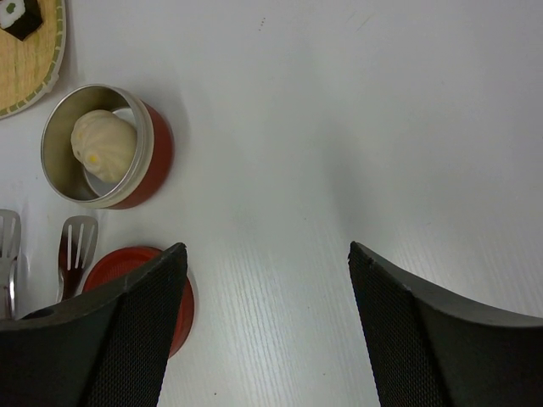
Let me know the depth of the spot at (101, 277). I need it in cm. 32.8 centimetres
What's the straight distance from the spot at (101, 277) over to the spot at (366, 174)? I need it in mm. 273 millimetres
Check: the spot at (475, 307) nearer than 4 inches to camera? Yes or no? Yes
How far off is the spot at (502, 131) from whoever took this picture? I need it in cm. 25.7 centimetres
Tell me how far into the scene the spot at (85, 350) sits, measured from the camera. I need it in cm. 6.8 centimetres
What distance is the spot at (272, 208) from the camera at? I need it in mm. 302 millimetres
